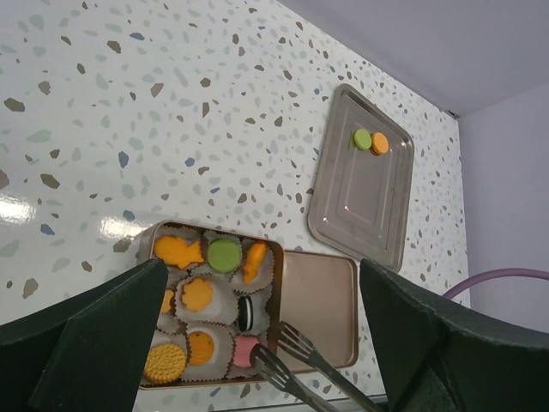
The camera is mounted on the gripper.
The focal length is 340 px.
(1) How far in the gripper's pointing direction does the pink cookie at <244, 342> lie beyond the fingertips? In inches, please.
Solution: About 3.3 inches.
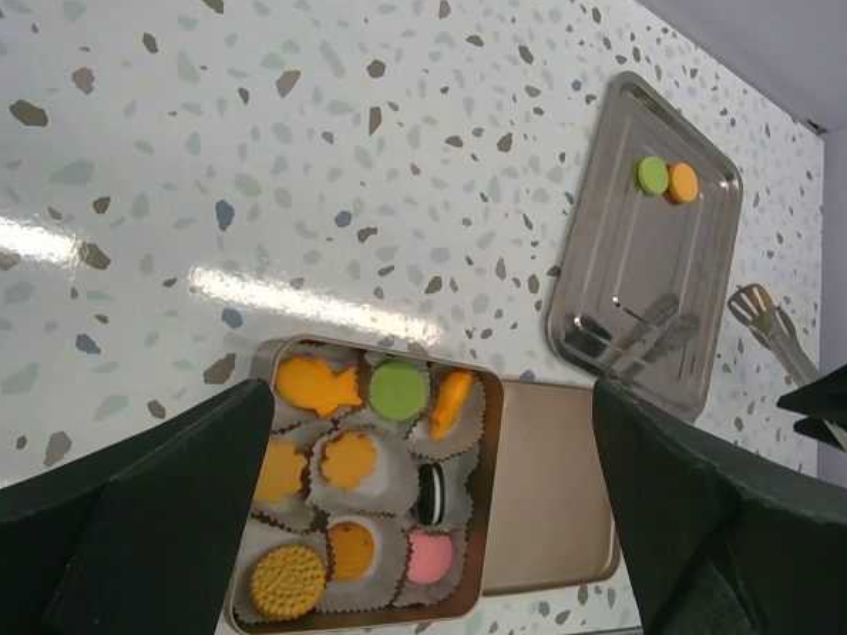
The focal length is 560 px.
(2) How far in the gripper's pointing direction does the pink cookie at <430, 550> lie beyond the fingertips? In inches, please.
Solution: About 2.3 inches.
